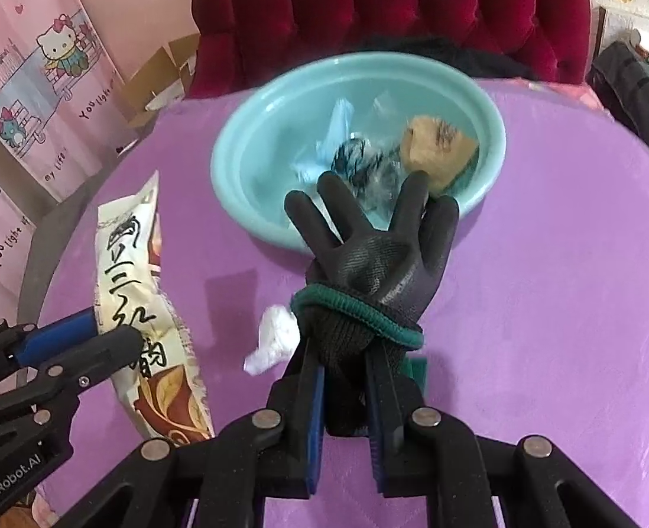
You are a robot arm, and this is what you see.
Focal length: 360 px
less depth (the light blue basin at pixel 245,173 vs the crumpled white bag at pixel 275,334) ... crumpled white bag
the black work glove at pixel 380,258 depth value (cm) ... 14.0
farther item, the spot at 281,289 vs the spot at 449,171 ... spot at 281,289
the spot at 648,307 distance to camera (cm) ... 23.7
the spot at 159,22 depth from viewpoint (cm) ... 109.6
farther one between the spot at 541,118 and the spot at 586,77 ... spot at 586,77
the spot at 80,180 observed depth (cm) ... 113.9
